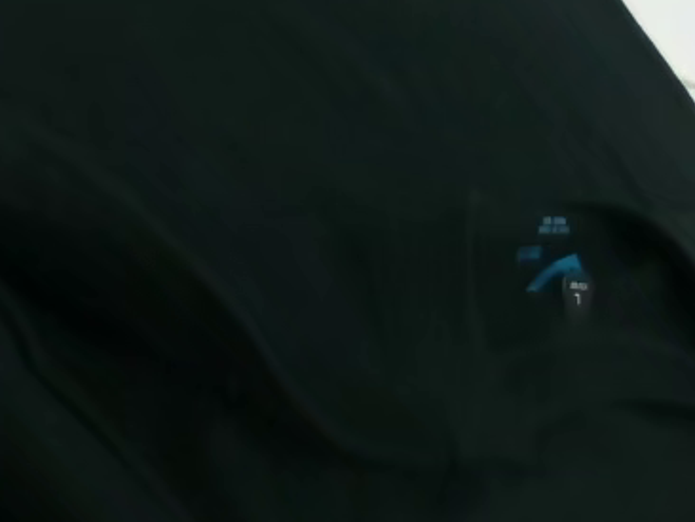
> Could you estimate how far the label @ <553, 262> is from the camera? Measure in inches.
15.8 in
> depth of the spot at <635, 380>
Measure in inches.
15.2 in
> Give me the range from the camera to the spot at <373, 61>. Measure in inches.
16.3 in
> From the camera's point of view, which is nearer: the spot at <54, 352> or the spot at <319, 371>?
the spot at <54, 352>
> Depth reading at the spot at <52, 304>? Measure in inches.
9.8 in
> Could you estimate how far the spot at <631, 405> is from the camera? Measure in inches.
14.9 in
